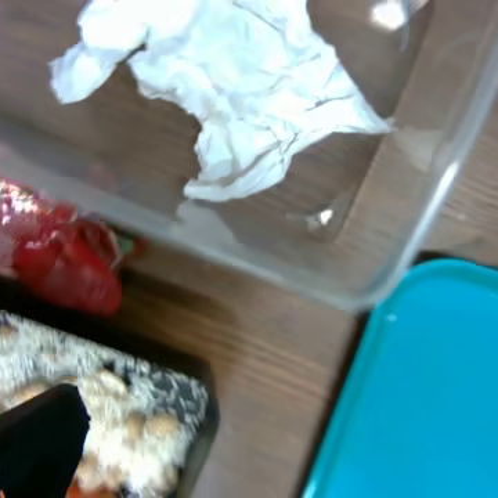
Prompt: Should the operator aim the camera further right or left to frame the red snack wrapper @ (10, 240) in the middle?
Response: Left.

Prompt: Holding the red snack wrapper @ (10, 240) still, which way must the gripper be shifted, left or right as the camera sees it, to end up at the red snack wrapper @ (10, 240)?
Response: Left.

